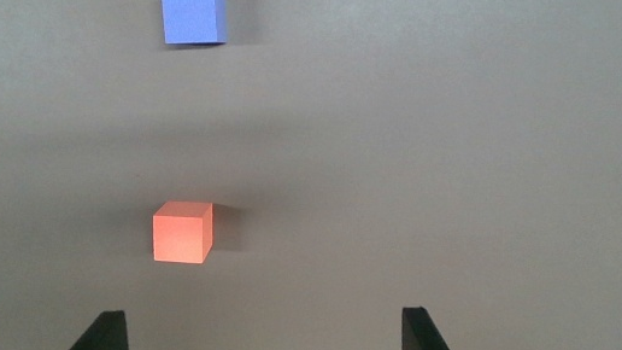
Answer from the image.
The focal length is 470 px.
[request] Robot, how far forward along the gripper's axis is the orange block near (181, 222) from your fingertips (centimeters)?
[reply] 40.4 centimeters.
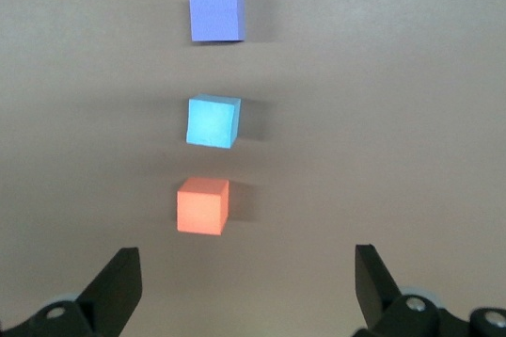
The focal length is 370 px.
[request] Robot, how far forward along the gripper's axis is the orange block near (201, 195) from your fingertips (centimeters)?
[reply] 33.6 centimeters.
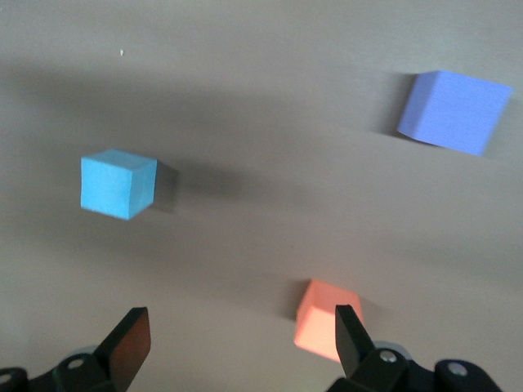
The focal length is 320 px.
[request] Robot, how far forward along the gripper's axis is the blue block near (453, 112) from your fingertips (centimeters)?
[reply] 12.0 centimeters.
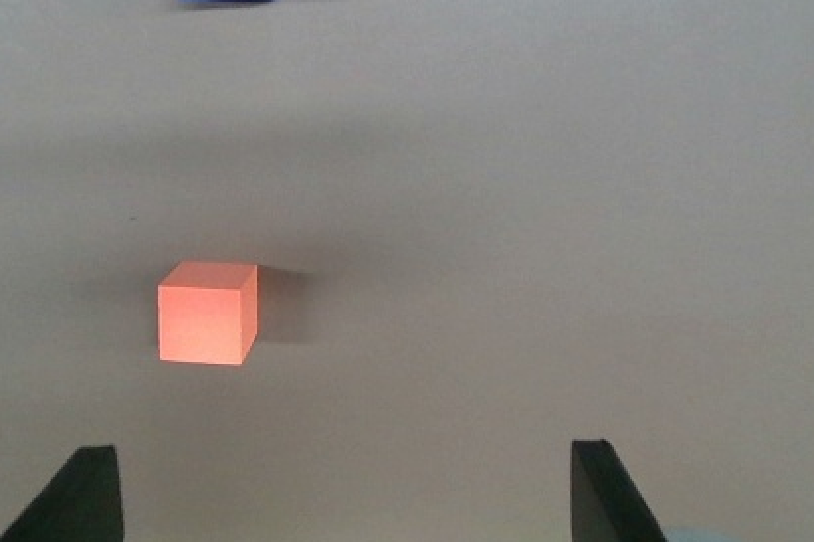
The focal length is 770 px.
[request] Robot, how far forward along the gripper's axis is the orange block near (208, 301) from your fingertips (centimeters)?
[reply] 39.7 centimeters.
